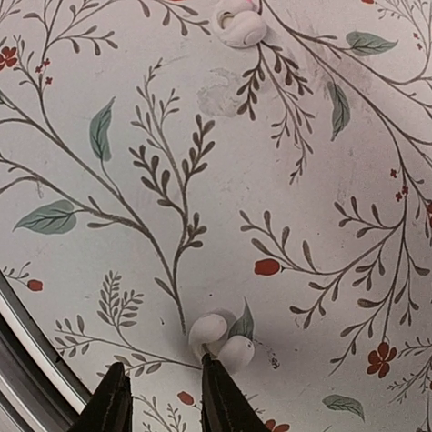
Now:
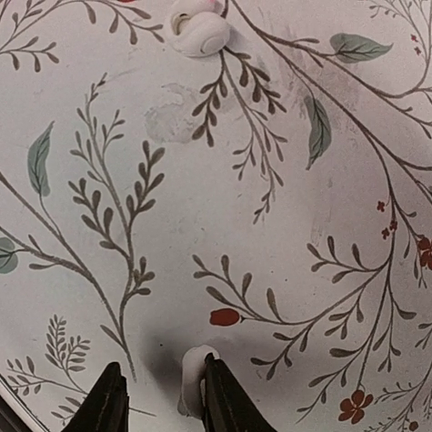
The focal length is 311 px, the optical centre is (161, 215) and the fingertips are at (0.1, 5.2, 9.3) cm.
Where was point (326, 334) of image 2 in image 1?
[353, 285]
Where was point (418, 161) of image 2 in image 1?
[423, 137]
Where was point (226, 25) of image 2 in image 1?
[263, 23]
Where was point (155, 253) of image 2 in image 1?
[207, 209]
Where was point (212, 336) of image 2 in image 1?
[256, 285]
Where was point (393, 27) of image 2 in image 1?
[398, 27]
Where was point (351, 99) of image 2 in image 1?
[365, 85]
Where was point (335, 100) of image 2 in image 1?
[351, 85]
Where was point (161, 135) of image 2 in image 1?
[211, 109]
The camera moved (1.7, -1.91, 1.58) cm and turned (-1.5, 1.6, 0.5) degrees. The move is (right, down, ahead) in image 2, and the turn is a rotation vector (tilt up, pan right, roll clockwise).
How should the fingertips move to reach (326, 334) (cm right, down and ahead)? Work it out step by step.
Match in image 1: (353, 285)
Lens distortion: too large to triangulate
Depth: about 10.1 cm
Right of the camera: about 6.3 cm
Down from the camera: about 4.5 cm
From the fingertips = (right, down, depth) - fingertips = (6.3, 4.5, 10.1) - (0.1, 5.2, 9.3) = (6.2, -0.7, 0.8) cm
Between the fingers? no
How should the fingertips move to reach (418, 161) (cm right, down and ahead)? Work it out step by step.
Match in image 1: (423, 137)
Lens distortion: too large to triangulate
Depth: about 9.4 cm
Right of the camera: about 10.4 cm
Down from the camera: about -2.2 cm
From the fingertips = (right, down, depth) - fingertips = (10.4, -2.2, 9.4) - (0.1, 5.2, 9.3) = (10.3, -7.4, 0.1) cm
Between the fingers? no
